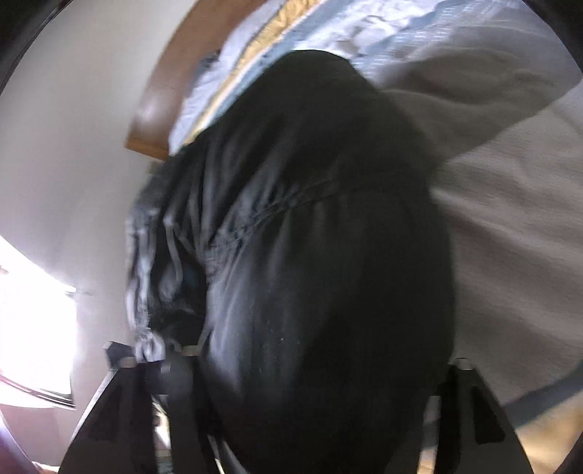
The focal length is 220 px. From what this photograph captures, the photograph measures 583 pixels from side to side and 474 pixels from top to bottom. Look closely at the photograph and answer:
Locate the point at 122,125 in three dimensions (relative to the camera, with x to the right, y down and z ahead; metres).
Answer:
(-1.312, -0.935, 1.124)

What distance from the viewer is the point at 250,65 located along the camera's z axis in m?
0.593

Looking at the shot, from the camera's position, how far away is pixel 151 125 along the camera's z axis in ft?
4.027

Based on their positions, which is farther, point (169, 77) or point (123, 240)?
point (123, 240)

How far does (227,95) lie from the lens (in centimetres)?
64.9

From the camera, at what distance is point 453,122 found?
0.107 m

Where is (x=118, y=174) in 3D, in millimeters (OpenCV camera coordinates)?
(-1534, -638, 1413)

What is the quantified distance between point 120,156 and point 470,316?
2263 mm

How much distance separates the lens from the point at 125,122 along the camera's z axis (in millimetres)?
1116

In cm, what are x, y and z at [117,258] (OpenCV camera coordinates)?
(-141.5, 7.8, 136.5)

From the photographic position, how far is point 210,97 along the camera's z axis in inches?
35.40

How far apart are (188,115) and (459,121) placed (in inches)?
52.14

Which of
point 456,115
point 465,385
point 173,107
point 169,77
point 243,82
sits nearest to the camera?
point 465,385

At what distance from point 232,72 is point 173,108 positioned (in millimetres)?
699

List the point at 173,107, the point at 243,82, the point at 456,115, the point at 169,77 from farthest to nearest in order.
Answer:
the point at 173,107, the point at 169,77, the point at 243,82, the point at 456,115

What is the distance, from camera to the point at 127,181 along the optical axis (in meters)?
1.486

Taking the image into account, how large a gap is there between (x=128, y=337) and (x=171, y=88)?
71.54 inches

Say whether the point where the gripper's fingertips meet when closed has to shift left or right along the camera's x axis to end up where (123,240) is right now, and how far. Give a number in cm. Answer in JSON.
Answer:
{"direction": "left", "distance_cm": 140.2}

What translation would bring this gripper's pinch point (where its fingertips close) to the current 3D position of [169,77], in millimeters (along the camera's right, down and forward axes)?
(-818, -1134, 824)

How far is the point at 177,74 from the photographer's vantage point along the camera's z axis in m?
0.952

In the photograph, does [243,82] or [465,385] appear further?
[243,82]

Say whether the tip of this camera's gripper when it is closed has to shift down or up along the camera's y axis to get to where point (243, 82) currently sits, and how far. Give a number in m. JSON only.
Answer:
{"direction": "up", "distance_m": 0.578}

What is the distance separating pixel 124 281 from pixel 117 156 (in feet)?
3.550

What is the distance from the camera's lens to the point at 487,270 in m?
0.084

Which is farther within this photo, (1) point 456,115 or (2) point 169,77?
(2) point 169,77

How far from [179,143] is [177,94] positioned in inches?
16.41

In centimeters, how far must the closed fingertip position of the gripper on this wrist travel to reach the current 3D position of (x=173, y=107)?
169.3
